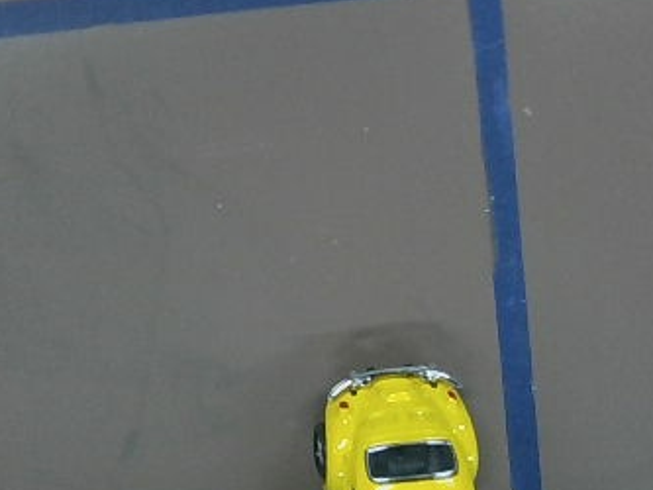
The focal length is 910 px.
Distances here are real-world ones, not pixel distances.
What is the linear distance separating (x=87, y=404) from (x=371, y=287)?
95 millimetres

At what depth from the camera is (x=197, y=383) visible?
0.280 metres

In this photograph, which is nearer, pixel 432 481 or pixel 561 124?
pixel 432 481

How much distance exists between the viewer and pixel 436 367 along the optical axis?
28.9 cm

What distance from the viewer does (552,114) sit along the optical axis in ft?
0.946

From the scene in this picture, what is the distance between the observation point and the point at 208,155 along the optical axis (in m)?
0.276

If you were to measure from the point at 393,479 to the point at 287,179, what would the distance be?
9.5cm

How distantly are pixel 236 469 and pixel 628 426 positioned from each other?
0.128 meters

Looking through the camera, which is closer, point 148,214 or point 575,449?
point 148,214

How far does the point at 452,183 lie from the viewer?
0.286m

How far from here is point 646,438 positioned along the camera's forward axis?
0.299m

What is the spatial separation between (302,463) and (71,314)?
0.086 metres

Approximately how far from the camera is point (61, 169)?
27.1cm

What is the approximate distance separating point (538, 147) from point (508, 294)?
4.6cm

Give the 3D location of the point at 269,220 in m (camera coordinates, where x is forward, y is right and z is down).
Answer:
(0.280, -0.017, -0.007)

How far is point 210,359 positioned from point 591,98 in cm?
14.2

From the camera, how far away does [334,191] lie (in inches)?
11.08

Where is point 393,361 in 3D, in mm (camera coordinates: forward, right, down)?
(288, 21, 37)

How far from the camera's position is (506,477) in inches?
11.61

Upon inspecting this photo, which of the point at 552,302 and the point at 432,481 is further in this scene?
the point at 552,302

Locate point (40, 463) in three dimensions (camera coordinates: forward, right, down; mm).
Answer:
(275, -89, 68)
